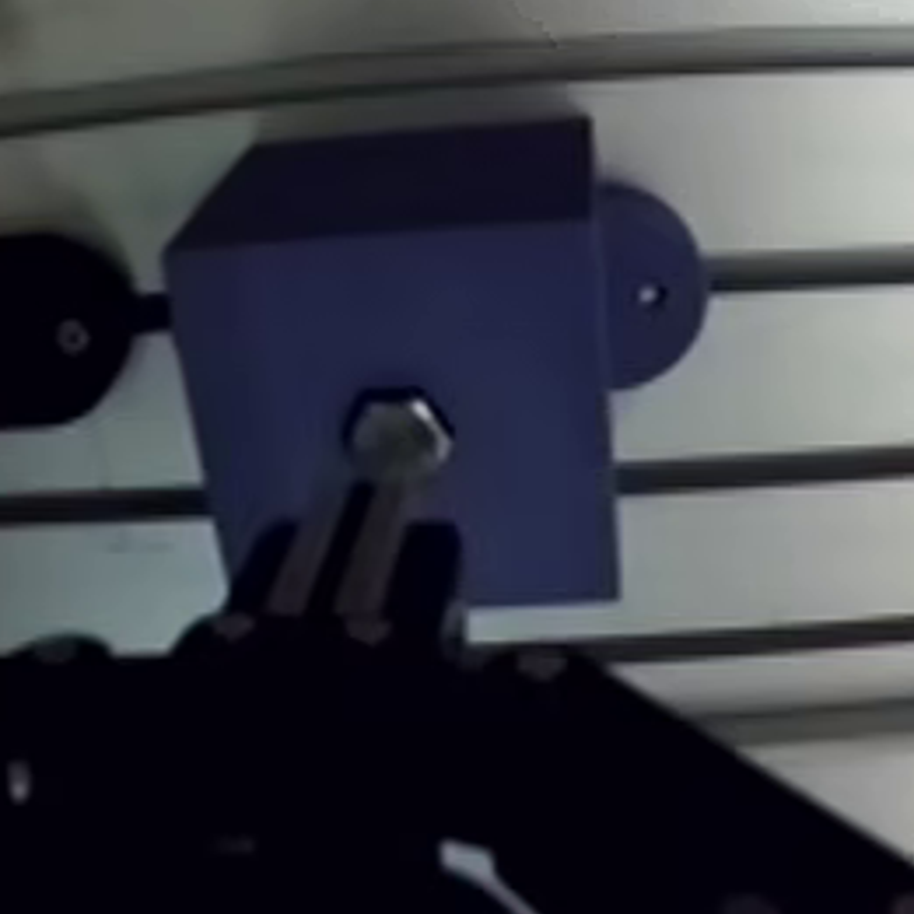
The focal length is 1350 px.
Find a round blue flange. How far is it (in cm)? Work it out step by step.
Pixel: (660, 285)
Opposite edges: (649, 195), (660, 373)
Size in the image = √((660 - 649)² + (373 - 195)²) = 178 px
True size ≈ 3.9 cm
Depth = focal length · true size / size in the image = 1350 · 3.9 / 178 = 29.6 cm
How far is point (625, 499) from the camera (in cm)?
32.1
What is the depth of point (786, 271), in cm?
30.1
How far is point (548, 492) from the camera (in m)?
0.238
